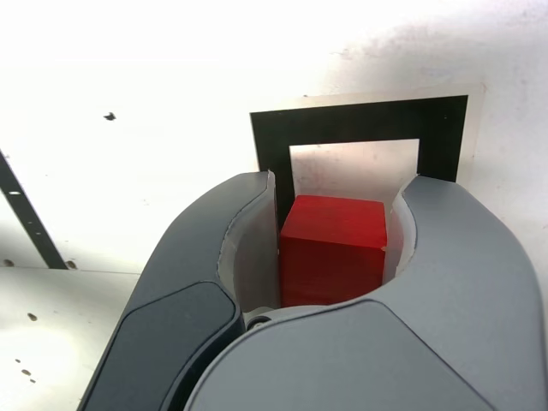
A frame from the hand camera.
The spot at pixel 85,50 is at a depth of 16.7 cm.
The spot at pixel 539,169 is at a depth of 15.0 cm.
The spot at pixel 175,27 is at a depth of 15.2 cm.
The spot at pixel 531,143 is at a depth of 14.5 cm.
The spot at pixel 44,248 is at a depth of 25.4 cm.
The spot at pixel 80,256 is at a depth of 25.0 cm.
